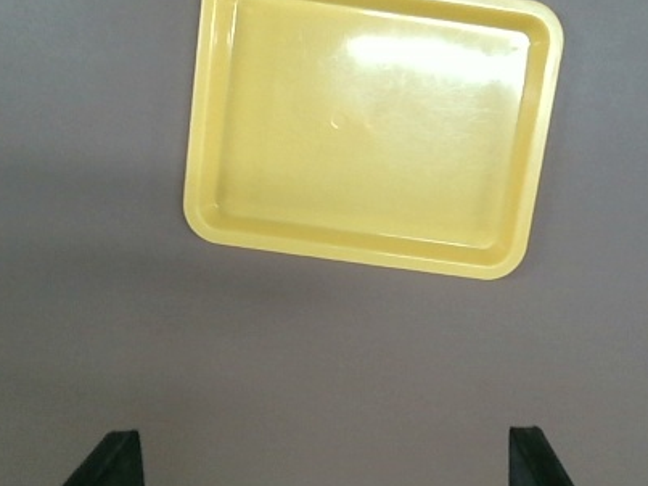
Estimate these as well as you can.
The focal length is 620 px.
[request] What's the z-distance of the spot at (240, 406) from the camera, in centimetres?
[reply] 67.4cm
[request] The spot at (602, 338) to the spot at (457, 50), how far, in centimetres?
[reply] 32.6cm
[request] Find the depth of the spot at (457, 50). In centimetres, please.
[reply] 57.7cm
[request] Distance of the spot at (600, 147) from the lens, in centimetres?
[reply] 58.2cm
[request] Need depth of the yellow tray located at (372, 140) from the camera. In centimetres, please.
[reply] 60.4cm
[request] Find the depth of the spot at (388, 338). In centimetres, please.
[reply] 64.3cm
[request] Find the distance between the spot at (441, 465) and the camera. In centimetres, please.
[reply] 66.8cm
[request] Estimate how far from the lens the spot at (602, 338) is. In centimetres, please.
[reply] 62.3cm
